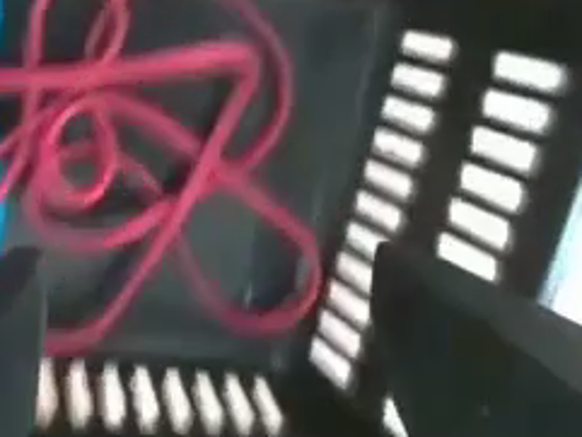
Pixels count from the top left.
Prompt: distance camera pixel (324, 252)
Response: 6.9in.

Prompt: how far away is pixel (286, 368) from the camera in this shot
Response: 7.1in.

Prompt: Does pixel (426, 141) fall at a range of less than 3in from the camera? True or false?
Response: False.

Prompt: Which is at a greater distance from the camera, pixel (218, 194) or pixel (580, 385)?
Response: Pixel (218, 194).

